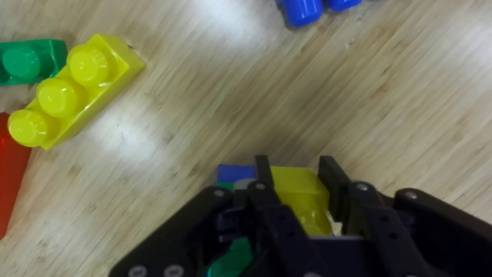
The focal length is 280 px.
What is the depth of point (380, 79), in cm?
24.2
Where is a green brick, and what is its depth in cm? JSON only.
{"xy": [30, 64], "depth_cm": 19.8}
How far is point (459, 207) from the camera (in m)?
0.281
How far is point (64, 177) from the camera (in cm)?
26.2
